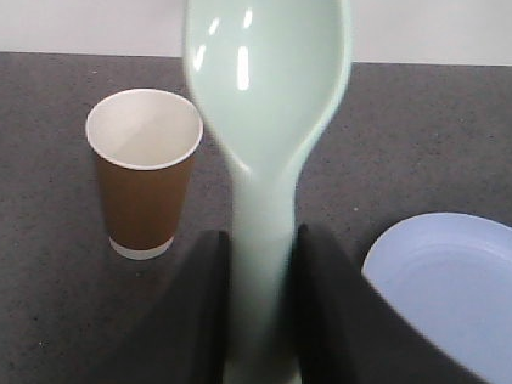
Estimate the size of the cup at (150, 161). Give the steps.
True size ≈ 13.8 cm
Edge pixels: (136, 89), (168, 245)
Size in the image = sqrt((168 - 136)^2 + (245 - 89)^2) = 159 px
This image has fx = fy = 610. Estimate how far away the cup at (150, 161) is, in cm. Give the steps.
Depth = focal length * true size / size in the image = 610 * 13.8 / 159 = 52.9 cm
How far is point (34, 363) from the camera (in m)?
0.441
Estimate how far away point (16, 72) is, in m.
0.681
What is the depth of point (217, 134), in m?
0.122
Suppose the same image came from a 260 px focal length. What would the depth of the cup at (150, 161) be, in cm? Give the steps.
Depth = focal length * true size / size in the image = 260 * 13.8 / 159 = 22.6 cm
